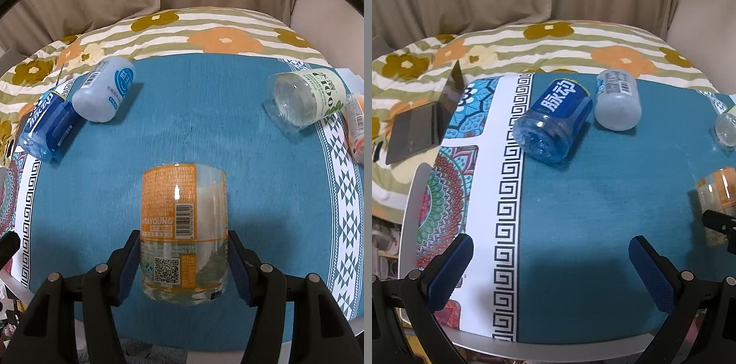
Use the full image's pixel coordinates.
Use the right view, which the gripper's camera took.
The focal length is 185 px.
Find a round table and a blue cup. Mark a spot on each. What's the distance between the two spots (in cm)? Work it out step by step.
Round table: pixel (410, 209), depth ≈ 16.5 cm
Blue cup: pixel (553, 120), depth ≈ 16.7 cm
Difference across the image ≈ 18.8 cm
Depth difference = 16.7 − 16.5 = 0.2 cm
Total distance = √(difference across the image² + depth difference²) = √(18.8² + 0.2²) = 18.8 cm
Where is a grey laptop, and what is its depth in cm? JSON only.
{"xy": [422, 128], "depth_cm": 50.9}
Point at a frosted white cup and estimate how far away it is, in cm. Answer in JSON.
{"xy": [617, 100], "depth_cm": 18.6}
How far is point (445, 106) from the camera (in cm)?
58.8
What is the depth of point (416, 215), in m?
0.17
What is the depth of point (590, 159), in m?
0.22
